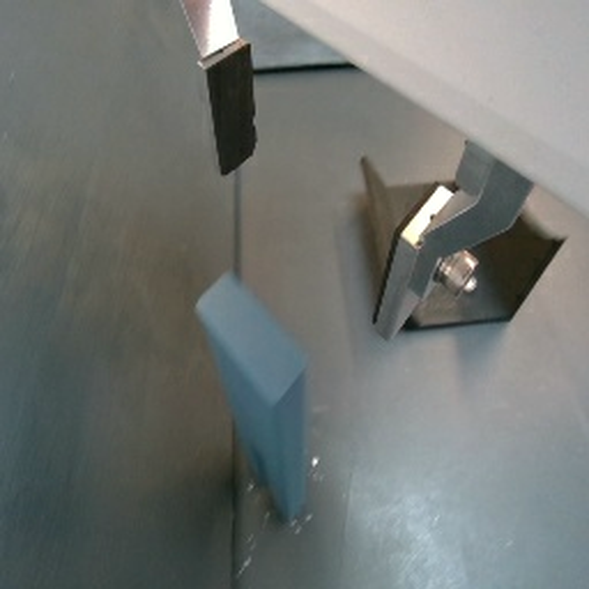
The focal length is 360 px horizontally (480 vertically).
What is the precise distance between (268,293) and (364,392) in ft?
0.33

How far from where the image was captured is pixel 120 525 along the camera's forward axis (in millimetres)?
178

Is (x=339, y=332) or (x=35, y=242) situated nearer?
(x=35, y=242)

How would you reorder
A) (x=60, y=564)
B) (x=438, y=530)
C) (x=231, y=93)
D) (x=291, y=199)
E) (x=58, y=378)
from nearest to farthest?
(x=231, y=93), (x=60, y=564), (x=58, y=378), (x=438, y=530), (x=291, y=199)

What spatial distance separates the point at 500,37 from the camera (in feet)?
0.19

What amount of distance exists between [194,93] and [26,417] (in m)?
0.28

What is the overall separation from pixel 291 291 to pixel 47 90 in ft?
0.67

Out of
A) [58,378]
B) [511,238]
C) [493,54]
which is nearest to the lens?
[493,54]

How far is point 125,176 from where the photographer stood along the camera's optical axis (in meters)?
0.26

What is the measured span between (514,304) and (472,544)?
13.7cm

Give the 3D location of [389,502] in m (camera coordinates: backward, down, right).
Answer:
(-0.233, 0.102, 0.067)

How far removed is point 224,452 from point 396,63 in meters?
0.21

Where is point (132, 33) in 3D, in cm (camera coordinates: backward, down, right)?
(-32.7, -18.0, -14.3)

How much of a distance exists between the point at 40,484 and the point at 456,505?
0.24m

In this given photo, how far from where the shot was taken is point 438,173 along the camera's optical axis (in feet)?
1.20

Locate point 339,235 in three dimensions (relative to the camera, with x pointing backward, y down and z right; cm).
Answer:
(-33.3, -4.1, 4.8)

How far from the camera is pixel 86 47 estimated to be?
280mm

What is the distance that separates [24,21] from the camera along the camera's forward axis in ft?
0.81

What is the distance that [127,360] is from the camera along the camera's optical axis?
21.2cm

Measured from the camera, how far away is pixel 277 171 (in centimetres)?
37.3

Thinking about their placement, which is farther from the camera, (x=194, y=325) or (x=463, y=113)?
(x=194, y=325)

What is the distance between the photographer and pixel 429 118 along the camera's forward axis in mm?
404

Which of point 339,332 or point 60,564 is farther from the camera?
point 339,332
